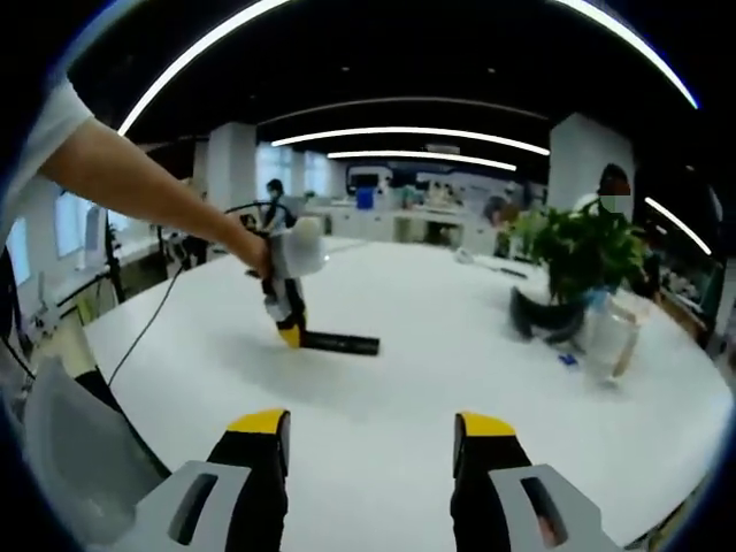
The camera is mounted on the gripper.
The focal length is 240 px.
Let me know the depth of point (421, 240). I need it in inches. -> Around 124 in.
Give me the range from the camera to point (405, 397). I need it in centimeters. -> I'd estimate 30 cm.
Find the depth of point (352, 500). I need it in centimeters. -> Maybe 17 cm.
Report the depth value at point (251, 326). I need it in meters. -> It's about 0.44 m away.
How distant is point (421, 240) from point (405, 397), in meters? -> Around 3.05 m.
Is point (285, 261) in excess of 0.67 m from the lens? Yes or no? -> No
